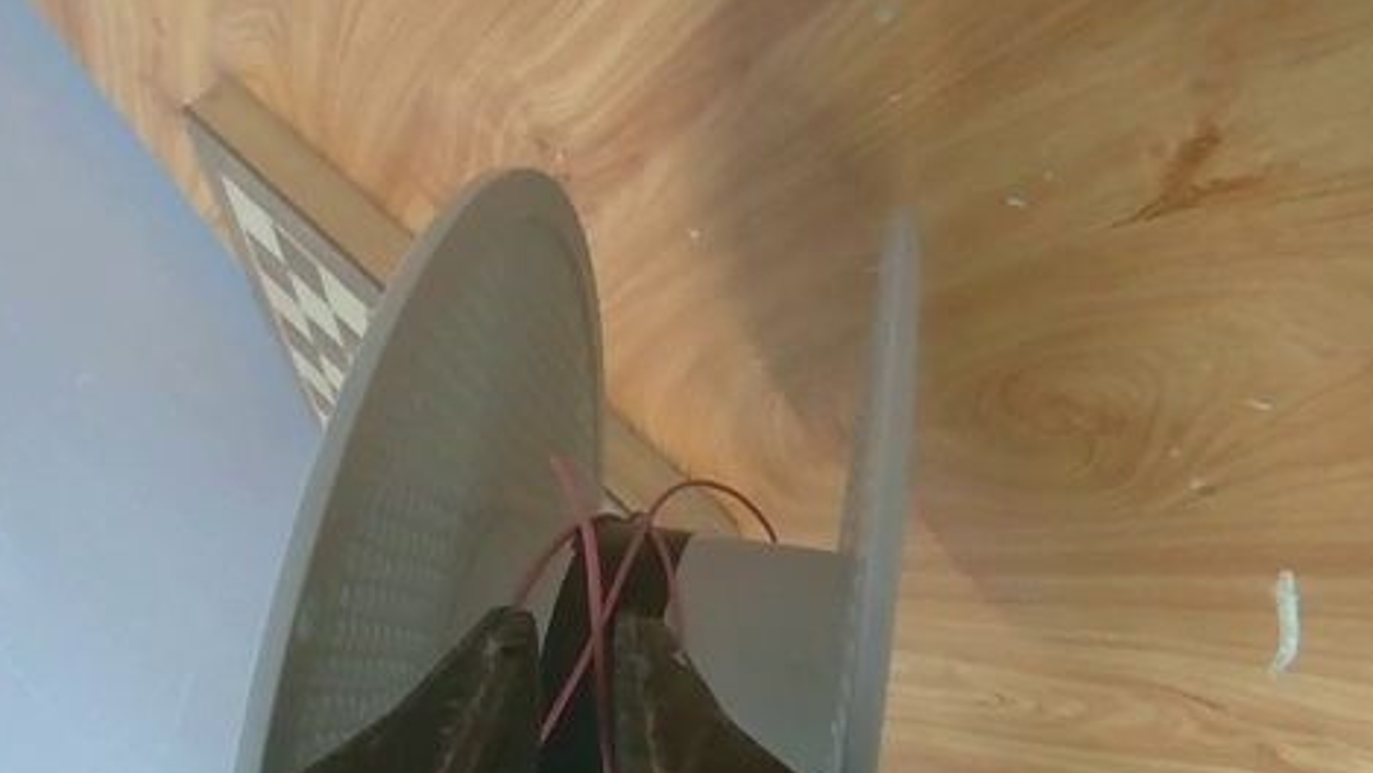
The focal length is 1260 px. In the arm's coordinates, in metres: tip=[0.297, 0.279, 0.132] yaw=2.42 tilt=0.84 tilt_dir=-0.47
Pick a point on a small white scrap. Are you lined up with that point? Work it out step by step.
Small white scrap: at (1286, 587)
Spot straight below the gripper: (1173, 120)
Gap right in the picture ≈ 0.059 m
Gap up in the picture ≈ -0.079 m
Picture right, in the arm's axes = (cos(yaw), sin(yaw)) = (cos(2.42), sin(2.42)) = (-0.751, 0.661)
Picture up, in the arm's axes = (-sin(yaw), cos(yaw)) = (-0.661, -0.751)
Move = gap right × picture right + gap up × picture up = 0.059 × (-0.751, 0.661) + (-0.079) × (-0.661, -0.751) = (0.008, 0.098) m
New position = tip + move = (0.297, 0.279) + (0.008, 0.098) = (0.305, 0.377) m
Length of the move = √(0.008² + 0.098²) = 0.098 m
Lined up (within 0.02 m)? 0.098 ≥ 0.02, so no
